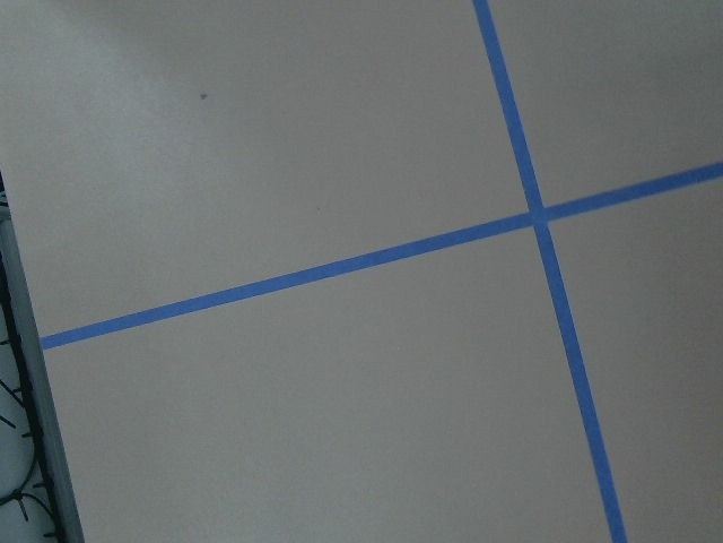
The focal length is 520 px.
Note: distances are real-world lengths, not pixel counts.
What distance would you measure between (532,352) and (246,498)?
24.2 centimetres

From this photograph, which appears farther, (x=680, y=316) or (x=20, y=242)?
(x=20, y=242)

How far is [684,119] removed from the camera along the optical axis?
358 mm

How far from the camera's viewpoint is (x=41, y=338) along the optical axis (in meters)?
0.420

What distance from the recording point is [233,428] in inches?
15.86

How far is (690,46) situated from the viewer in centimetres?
35.6

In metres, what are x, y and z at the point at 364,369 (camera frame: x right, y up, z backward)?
(0.002, -0.071, -0.389)

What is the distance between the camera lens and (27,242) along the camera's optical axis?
0.419m

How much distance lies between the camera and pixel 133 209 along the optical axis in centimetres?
40.8

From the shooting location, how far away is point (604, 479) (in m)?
0.369

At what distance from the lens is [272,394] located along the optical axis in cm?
39.8

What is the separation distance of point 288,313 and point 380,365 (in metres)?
0.079

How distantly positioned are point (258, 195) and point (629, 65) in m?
0.279

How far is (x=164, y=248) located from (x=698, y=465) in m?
0.417

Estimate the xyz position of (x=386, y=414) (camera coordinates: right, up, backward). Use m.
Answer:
(0.019, -0.104, -0.388)

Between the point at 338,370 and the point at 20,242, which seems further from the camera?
the point at 20,242

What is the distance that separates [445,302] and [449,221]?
0.059 metres

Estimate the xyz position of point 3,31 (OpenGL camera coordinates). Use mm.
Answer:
(-289, 196, -420)

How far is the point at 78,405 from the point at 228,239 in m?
0.182

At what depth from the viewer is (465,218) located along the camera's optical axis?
377 mm

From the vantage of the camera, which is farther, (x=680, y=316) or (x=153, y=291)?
(x=153, y=291)
